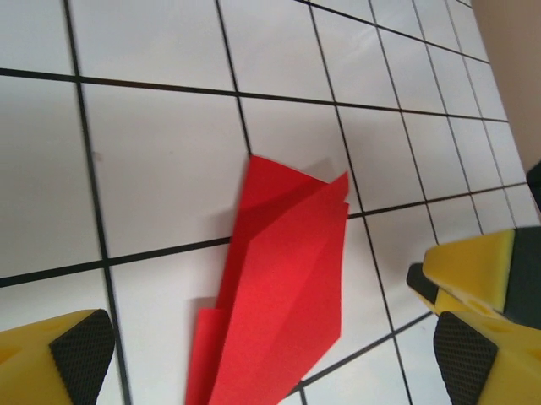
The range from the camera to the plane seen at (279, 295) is 20.3 cm.
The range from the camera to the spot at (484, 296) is 13.5 cm.
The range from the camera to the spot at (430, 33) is 43.8 cm.
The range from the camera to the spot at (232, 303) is 18.3 cm.
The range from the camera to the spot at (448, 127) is 40.5 cm.
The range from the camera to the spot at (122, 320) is 16.5 cm.
